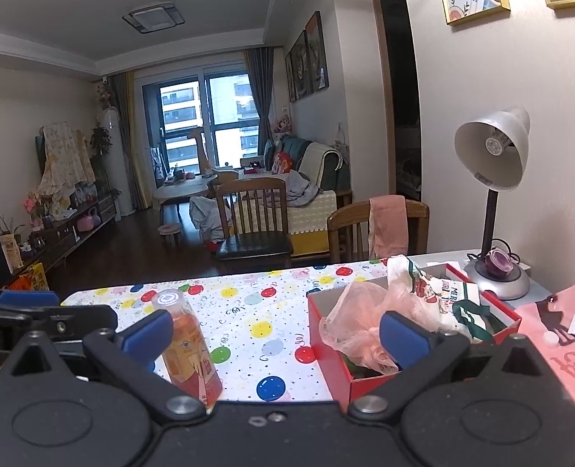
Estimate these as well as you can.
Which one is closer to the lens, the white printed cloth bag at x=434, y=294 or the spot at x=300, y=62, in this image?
the white printed cloth bag at x=434, y=294
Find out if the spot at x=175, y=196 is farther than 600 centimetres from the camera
no
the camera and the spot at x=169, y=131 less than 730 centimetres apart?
yes
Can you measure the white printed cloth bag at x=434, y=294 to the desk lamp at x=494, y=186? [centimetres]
approximately 25.8 centimetres
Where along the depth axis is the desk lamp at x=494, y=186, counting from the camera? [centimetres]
approximately 48.9 centimetres
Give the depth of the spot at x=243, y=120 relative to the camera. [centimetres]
approximately 479.6 centimetres
